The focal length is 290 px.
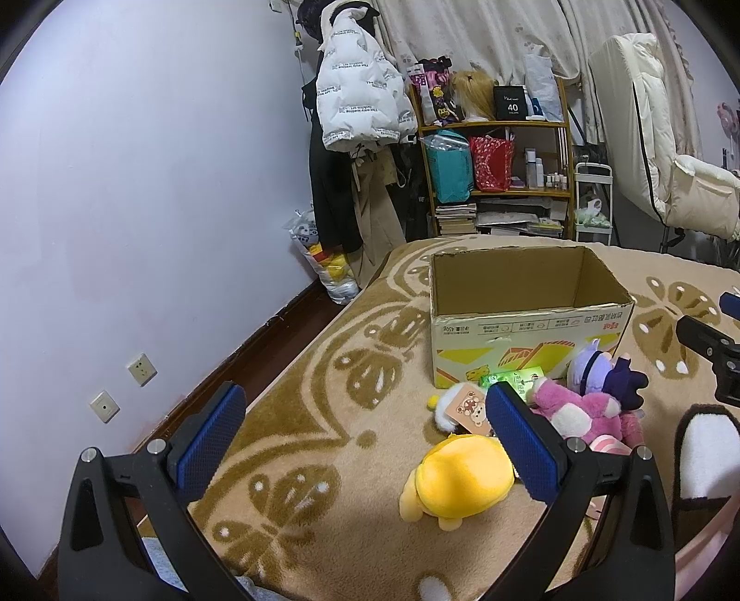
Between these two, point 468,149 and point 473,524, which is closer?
point 473,524

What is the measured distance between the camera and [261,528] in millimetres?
205

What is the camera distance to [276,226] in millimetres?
1207

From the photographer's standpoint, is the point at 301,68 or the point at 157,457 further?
the point at 301,68

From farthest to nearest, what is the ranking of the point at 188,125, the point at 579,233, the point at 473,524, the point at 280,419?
the point at 579,233 > the point at 188,125 > the point at 280,419 > the point at 473,524

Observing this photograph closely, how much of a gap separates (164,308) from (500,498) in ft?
3.377

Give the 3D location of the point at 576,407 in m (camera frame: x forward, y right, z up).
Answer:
(0.199, 0.197, -0.099)

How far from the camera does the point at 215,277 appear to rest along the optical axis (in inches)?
38.51

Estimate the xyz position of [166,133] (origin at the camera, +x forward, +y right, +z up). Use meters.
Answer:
(0.682, -0.696, 0.587)

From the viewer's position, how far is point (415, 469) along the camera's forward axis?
22.0 centimetres

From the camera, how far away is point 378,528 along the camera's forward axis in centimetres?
19.1

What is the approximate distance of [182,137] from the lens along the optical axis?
2.431 feet

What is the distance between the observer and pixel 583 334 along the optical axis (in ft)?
0.792

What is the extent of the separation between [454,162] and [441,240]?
54.7 cm

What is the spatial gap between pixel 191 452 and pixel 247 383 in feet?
3.783

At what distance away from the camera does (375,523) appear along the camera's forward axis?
7.69 inches

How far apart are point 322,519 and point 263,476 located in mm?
94

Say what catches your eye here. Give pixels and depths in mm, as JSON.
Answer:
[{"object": "bear tag", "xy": [463, 407], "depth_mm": 245}, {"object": "patterned blanket", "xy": [324, 416], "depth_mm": 333}]
